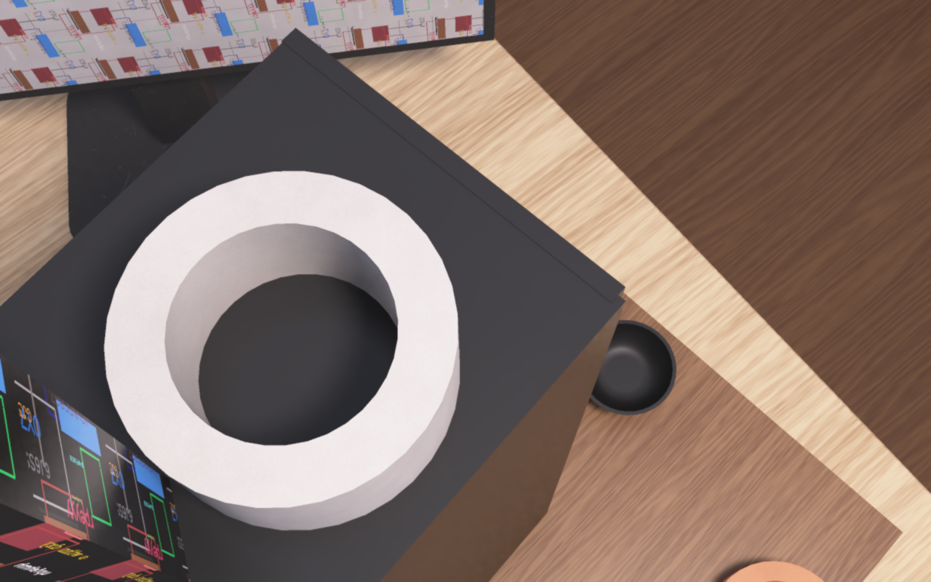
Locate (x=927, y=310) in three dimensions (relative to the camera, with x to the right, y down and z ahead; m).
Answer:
(0.775, 0.032, 1.909)

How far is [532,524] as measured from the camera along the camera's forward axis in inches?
33.37

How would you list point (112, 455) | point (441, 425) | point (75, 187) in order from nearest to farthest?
point (112, 455), point (441, 425), point (75, 187)

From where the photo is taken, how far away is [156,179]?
0.442 metres

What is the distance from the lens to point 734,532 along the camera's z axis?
88.5 cm

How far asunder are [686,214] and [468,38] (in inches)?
45.35

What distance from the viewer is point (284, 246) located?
40.1 cm

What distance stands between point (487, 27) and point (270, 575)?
576 millimetres

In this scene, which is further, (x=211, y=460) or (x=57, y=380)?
(x=57, y=380)

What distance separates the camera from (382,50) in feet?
2.904

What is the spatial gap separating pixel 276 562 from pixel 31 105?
2.467 ft

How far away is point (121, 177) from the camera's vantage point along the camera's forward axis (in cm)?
98.3

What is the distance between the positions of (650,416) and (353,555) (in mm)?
557

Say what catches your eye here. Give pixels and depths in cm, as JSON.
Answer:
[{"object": "bowl", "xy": [635, 370], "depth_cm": 92.6}]

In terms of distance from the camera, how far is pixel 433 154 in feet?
1.457

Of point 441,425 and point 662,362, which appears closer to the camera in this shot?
point 441,425

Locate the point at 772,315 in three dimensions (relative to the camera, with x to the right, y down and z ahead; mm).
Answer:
(515, 41, 1908)

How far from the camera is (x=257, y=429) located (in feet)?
1.337
